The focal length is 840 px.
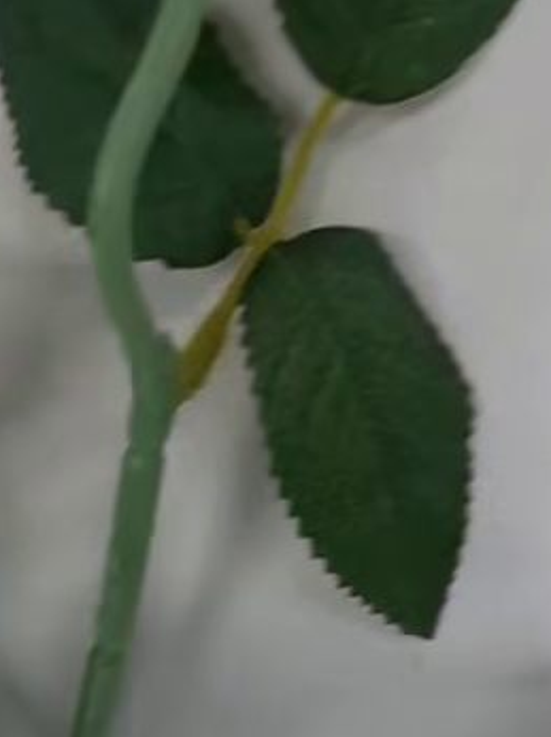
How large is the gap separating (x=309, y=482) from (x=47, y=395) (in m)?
0.04

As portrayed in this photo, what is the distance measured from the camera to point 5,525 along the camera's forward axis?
5.28 inches

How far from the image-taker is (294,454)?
114mm

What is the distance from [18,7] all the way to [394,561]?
3.76 inches

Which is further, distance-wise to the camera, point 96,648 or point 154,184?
point 96,648

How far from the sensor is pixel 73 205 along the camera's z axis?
11.4 centimetres

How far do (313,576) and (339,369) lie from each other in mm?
34

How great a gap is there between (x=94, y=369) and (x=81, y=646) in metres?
0.04

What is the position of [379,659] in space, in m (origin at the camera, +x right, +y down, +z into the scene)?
(0.015, 0.042, 0.128)

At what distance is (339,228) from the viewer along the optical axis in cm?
11.6

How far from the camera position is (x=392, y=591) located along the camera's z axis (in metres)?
0.12

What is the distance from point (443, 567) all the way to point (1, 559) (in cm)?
6.9

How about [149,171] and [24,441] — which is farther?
[24,441]

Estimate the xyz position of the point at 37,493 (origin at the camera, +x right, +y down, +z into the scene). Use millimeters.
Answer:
(-37, 19, 132)

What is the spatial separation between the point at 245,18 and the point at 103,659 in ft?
0.33

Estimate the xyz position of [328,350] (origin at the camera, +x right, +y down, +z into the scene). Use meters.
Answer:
(0.007, -0.003, 0.112)

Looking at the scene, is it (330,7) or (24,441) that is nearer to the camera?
(330,7)

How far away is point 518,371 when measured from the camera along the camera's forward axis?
0.12m

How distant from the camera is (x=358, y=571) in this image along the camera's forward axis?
0.390ft

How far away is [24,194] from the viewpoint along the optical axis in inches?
4.85

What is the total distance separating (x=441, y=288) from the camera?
116mm
